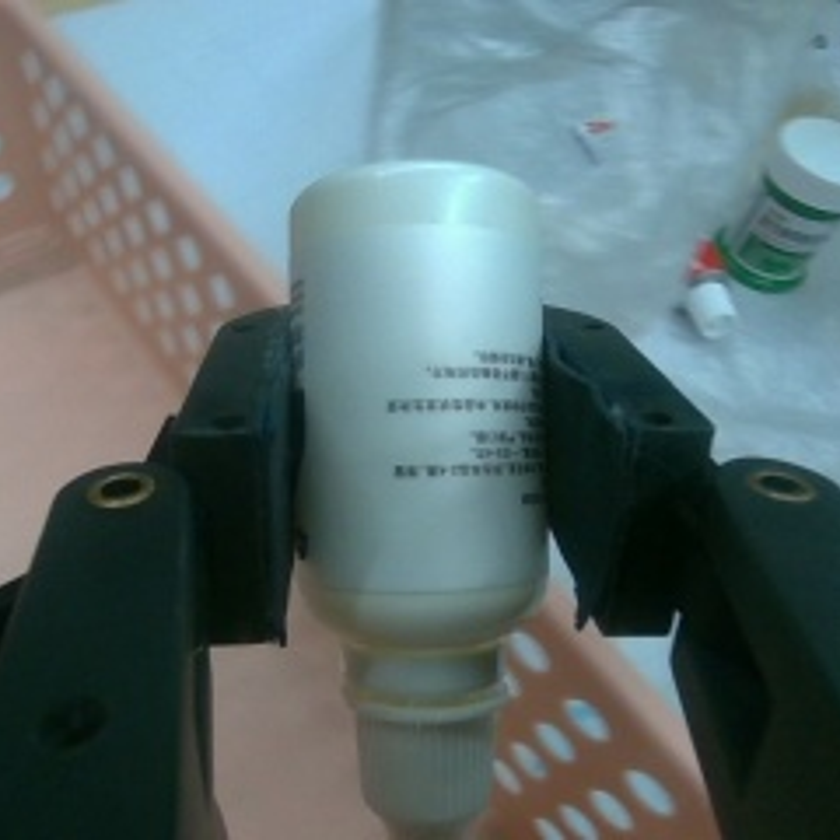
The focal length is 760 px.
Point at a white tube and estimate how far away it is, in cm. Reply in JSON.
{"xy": [414, 250], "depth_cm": 7.9}
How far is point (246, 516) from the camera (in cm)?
7.3
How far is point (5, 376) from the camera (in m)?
0.237
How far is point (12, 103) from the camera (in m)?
0.234
